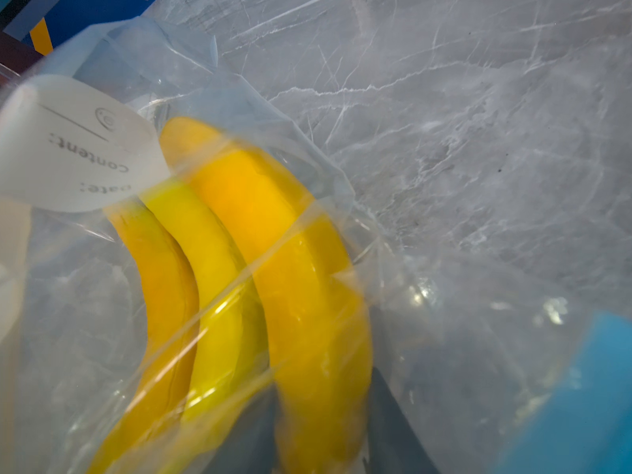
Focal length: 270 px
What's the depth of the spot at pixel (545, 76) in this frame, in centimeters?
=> Close to 13.9 centimeters.
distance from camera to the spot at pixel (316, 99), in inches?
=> The camera is 7.7 inches from the spot at pixel (316, 99).
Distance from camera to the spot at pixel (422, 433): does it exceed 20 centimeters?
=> nope
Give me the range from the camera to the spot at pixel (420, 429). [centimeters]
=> It's about 11.6 centimeters away.
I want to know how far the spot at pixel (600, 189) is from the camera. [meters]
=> 0.116 meters, roughly.
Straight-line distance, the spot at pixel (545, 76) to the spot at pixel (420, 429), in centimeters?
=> I'd say 17.8 centimeters.
